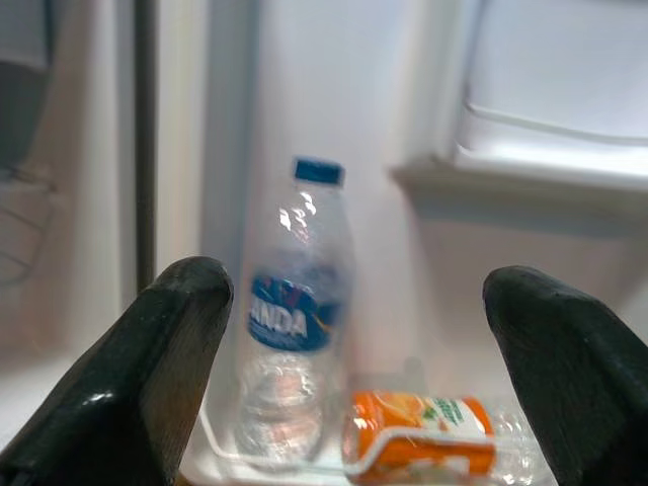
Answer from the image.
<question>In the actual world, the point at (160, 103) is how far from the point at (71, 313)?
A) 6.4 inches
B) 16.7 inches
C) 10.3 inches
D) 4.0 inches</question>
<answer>C)</answer>
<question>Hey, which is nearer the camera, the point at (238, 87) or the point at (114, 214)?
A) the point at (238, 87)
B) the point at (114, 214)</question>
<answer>A)</answer>
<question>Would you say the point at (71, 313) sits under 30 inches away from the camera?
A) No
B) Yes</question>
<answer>B)</answer>
